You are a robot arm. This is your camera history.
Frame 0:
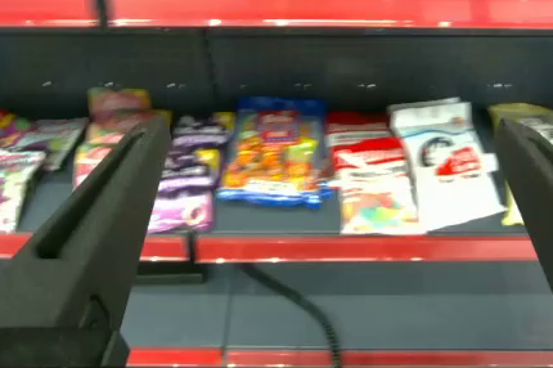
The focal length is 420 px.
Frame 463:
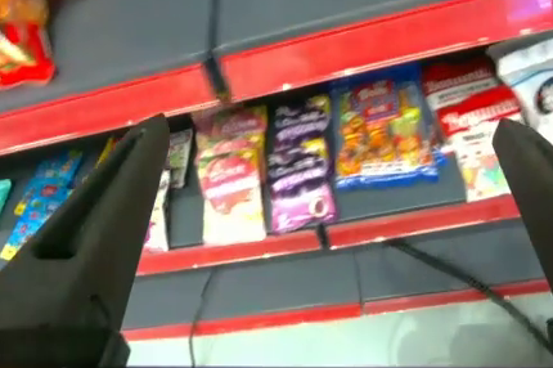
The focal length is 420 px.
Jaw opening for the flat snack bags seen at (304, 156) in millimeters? Roughly 114 millimetres
